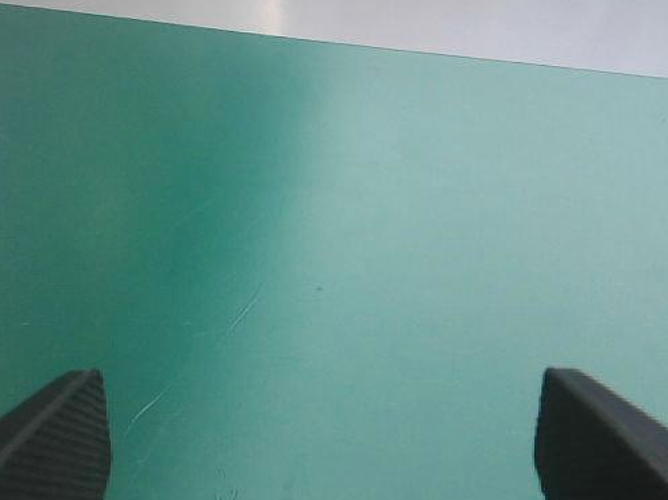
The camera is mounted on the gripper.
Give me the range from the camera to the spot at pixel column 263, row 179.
It's 451 mm away.
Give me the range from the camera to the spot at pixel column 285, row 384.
It's 308 mm away.
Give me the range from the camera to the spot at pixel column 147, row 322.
It's 333 mm away.
